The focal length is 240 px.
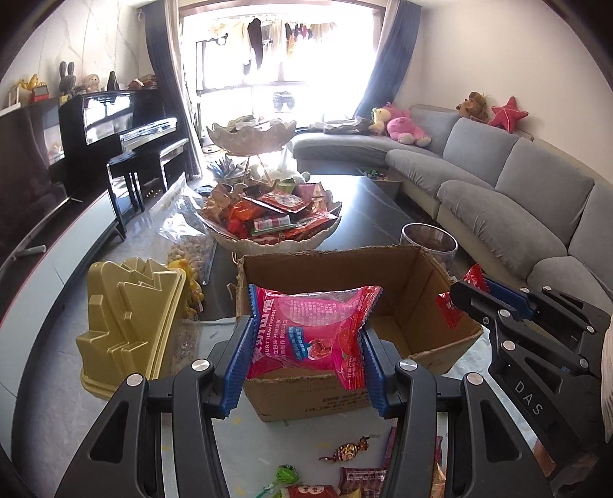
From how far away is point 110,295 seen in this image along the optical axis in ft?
0.591

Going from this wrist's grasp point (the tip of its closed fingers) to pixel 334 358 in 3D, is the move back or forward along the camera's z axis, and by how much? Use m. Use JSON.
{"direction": "back", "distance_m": 0.032}

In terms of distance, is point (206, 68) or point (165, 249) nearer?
point (165, 249)

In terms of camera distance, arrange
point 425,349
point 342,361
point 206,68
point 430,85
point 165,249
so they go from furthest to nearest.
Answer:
point 206,68
point 430,85
point 165,249
point 425,349
point 342,361

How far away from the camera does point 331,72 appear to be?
9.608 ft

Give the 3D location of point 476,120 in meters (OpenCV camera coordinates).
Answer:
(1.443, -1.171, 1.306)

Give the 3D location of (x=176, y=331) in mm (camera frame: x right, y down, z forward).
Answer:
(-157, 88, 252)

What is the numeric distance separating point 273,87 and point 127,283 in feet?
13.712

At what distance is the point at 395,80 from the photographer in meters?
1.932

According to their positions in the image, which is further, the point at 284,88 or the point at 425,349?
the point at 284,88

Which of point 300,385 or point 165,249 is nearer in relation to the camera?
point 300,385

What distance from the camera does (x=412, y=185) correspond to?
1395mm

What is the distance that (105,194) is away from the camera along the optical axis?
40.98 inches

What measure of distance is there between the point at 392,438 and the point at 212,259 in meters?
0.476

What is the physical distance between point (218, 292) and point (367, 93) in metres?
2.593

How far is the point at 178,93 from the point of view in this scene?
167.6cm

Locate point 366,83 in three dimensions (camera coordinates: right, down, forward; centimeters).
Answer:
(69.0, -194.9, 198.7)

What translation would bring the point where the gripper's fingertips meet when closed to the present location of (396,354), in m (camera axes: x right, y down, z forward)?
(0.037, 0.003, -0.046)

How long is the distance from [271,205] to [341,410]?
387 mm

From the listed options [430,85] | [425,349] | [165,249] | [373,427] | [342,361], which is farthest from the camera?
[430,85]

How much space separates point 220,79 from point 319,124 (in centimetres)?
254.1

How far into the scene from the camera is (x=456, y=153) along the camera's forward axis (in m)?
1.489

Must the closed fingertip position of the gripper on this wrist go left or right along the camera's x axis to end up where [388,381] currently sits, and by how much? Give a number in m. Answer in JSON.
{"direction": "right", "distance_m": 0.030}

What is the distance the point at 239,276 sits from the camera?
23.4 centimetres

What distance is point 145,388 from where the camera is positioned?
59 mm

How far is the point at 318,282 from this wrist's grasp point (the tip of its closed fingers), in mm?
163

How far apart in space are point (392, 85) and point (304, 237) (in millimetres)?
2674
